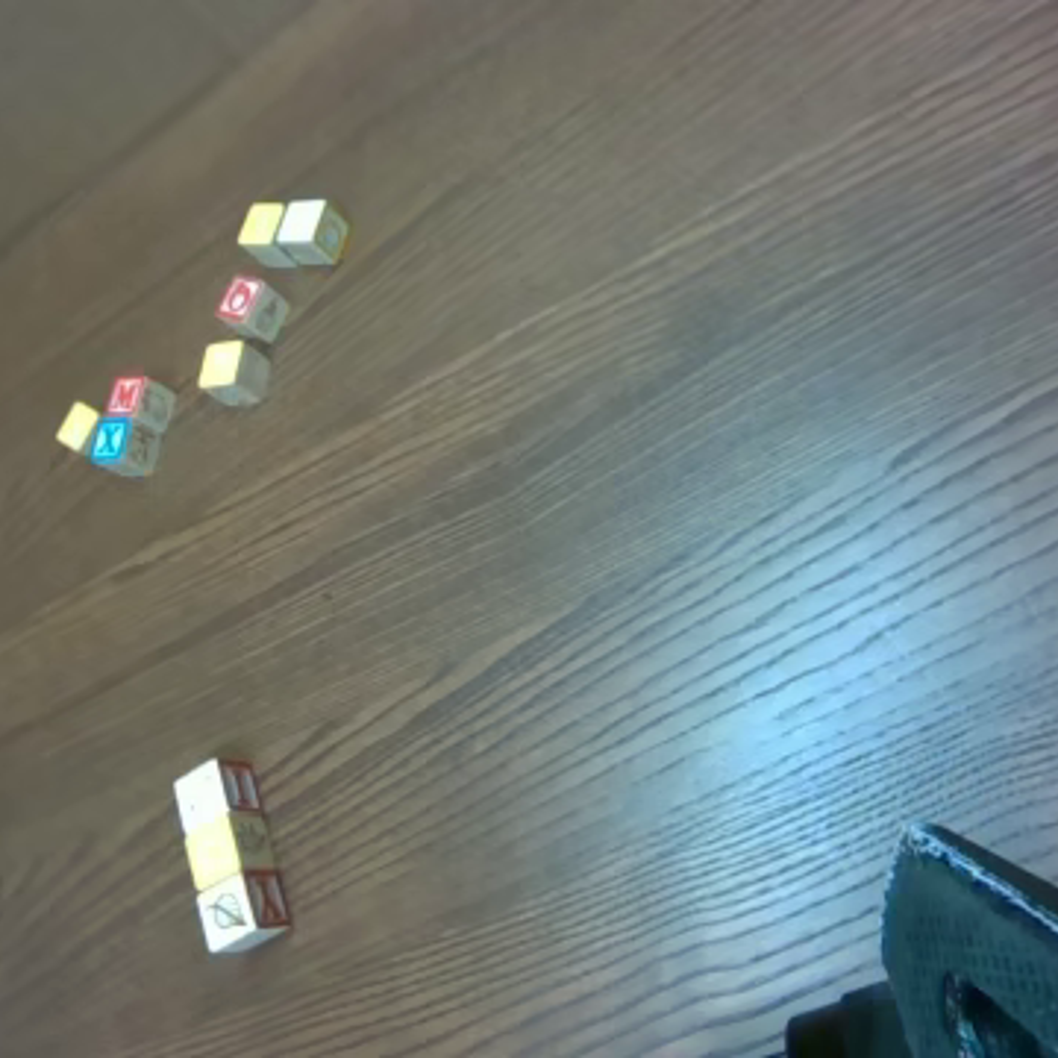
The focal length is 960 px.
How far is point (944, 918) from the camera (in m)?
0.084
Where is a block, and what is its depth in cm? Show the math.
Location: (245, 900)
Endpoints: (204, 921), (287, 900)
Size in pixels = sqrt((287 - 204)**2 + (921 - 900)**2) = 86 px
Physical size ~ 4.1 cm
Distance from the camera = focal length * physical size / size in pixels = 960 * 4.1 / 86 = 45.8 cm
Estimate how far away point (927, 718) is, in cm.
36.5
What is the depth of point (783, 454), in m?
0.427
